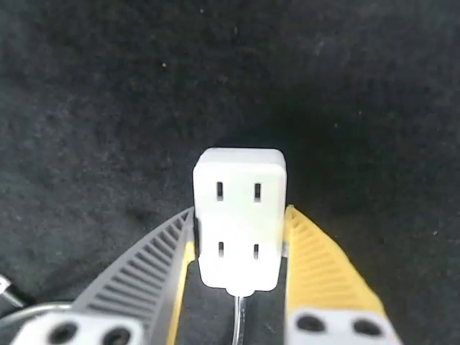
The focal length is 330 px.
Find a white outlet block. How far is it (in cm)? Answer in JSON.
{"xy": [240, 208], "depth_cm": 10.8}
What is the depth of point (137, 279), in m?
0.088
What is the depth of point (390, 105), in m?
0.112
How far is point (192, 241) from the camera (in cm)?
10.9
